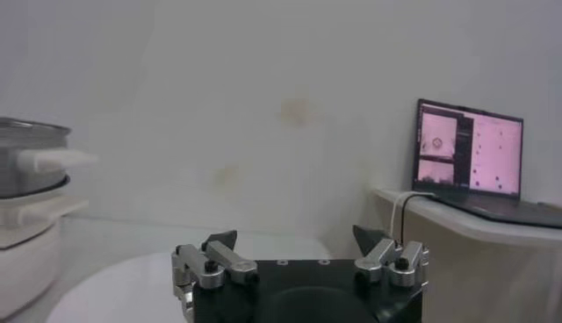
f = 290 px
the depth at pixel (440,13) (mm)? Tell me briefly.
816 mm from the camera.
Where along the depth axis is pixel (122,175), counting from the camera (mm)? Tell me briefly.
Its depth is about 683 mm.
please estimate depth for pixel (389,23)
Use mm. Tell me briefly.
I'd estimate 787 mm.
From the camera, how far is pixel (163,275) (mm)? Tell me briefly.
Pixel (163,275) sits about 457 mm away.
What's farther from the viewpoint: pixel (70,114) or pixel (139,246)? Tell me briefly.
Pixel (70,114) lies farther out.
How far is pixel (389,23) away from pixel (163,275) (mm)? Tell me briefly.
I'd say 812 mm.
